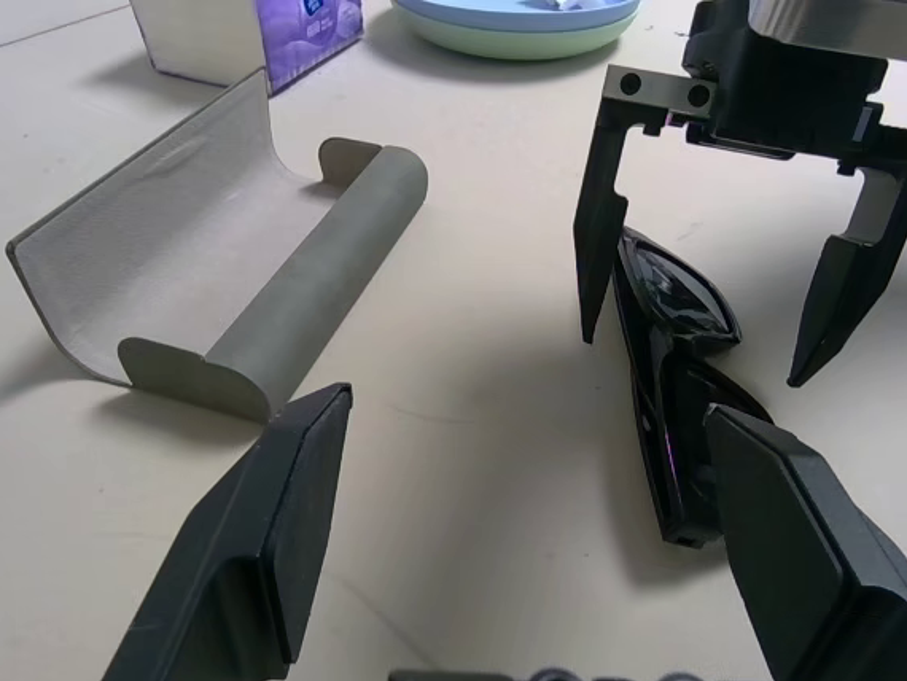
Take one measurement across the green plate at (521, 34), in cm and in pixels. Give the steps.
Real span: about 15.1 cm
Edge pixels: (411, 28), (614, 39)
Apparent span = sqrt((614 - 411)^2 + (39 - 28)^2) = 203 px
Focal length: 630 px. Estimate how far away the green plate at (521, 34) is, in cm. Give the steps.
Depth = focal length * real span / apparent span = 630 * 15.1 / 203 = 46.9 cm
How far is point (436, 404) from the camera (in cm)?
23.3
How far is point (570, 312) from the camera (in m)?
0.272
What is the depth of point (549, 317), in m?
0.269
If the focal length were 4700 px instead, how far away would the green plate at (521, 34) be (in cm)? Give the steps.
Depth = focal length * real span / apparent span = 4700 * 15.1 / 203 = 349.6 cm
